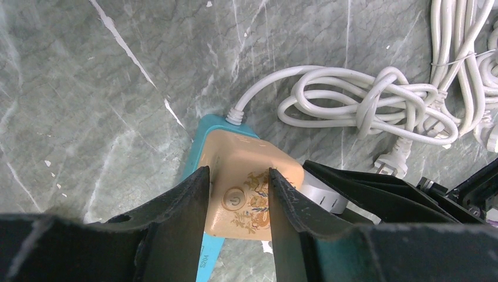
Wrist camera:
1. How far forward along the gripper's pointing direction does the blue USB strip at x=211, y=123 sit relative to the gripper's fingertips?
The approach depth from the fingertips to the blue USB strip at x=211, y=123 is about 63 millimetres.
2. Should you shift left or right to be lined up with the white plug at x=317, y=191?
The white plug at x=317, y=191 is positioned to the gripper's right.
3. What's the sideways correction so the jaws line up with the blue USB strip at x=211, y=123?
The lateral offset of the blue USB strip at x=211, y=123 from the gripper fingertips is 25 millimetres to the left.
